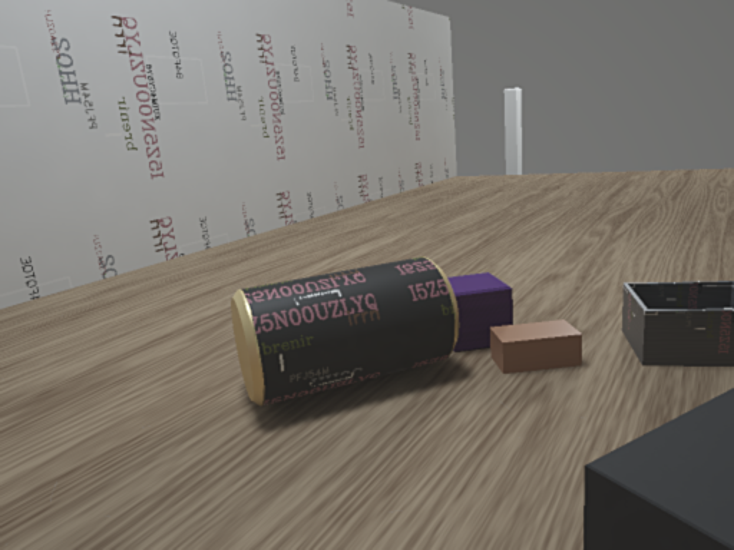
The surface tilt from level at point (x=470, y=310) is 90 deg.
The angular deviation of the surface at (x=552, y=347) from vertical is 0 deg.
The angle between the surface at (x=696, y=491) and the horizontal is 0 deg.
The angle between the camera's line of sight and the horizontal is 15 deg.
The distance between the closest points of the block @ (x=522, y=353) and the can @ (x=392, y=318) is 24 millimeters.
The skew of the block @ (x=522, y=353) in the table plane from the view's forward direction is 87 deg.
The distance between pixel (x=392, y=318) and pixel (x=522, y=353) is 82 millimeters.
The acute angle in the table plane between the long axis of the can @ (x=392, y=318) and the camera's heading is 70 deg.
